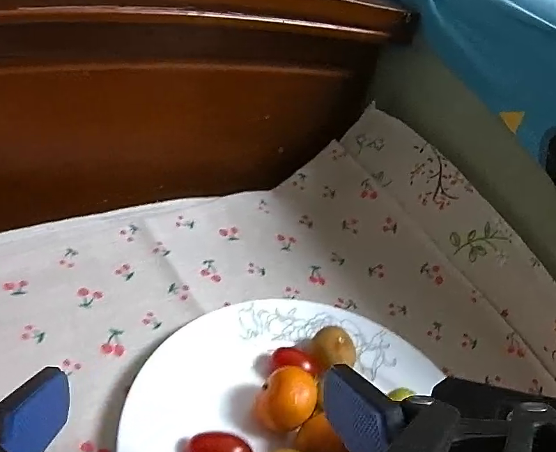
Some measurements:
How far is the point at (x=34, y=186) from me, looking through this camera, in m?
Roughly 0.325 metres.
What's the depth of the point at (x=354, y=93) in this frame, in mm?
Somewhere near 411 millimetres.
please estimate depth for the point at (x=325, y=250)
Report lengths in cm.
38.6 centimetres.
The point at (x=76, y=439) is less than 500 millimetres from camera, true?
yes
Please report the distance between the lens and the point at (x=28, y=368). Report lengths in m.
It's about 0.235 metres away.
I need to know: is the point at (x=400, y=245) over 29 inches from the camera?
no
